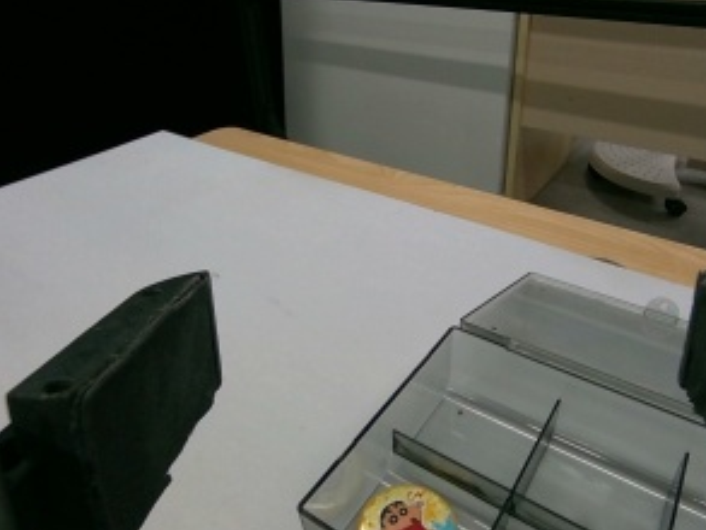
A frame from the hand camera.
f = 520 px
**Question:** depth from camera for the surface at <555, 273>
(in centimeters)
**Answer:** It's 37.3 centimeters away.

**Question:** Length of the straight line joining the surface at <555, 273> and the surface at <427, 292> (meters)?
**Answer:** They're about 0.098 meters apart.

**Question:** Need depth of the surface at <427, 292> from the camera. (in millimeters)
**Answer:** The depth is 365 millimeters.

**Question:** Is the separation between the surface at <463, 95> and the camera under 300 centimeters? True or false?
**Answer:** True.

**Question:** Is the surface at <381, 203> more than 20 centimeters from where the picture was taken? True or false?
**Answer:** True.

